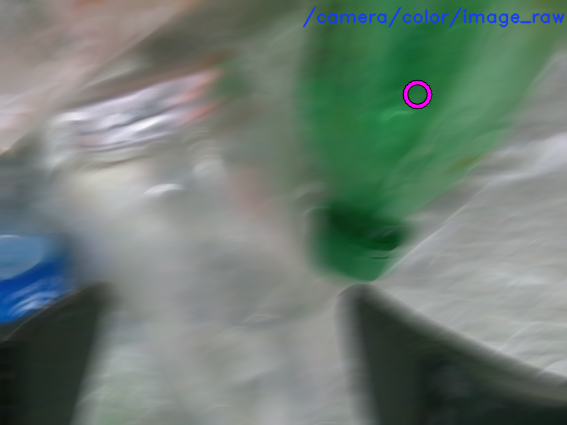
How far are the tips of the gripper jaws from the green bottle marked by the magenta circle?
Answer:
Something like 0.083 metres.
